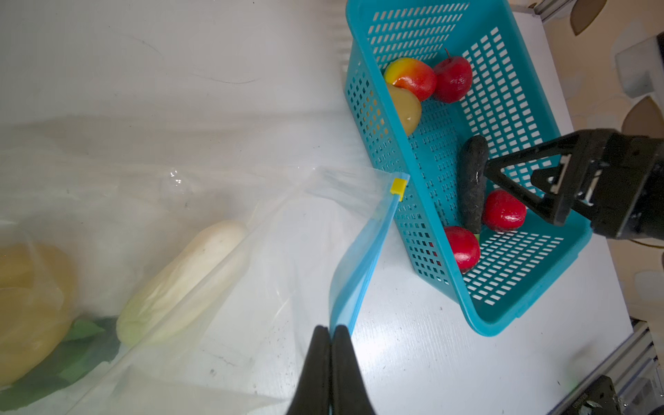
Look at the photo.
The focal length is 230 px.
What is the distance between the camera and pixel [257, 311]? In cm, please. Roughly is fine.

25

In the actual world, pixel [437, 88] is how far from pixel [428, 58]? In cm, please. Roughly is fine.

6

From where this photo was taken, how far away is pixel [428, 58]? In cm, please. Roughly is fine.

37

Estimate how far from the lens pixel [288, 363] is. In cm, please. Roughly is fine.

26

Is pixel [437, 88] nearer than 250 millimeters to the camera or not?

nope

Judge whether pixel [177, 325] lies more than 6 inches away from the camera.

yep

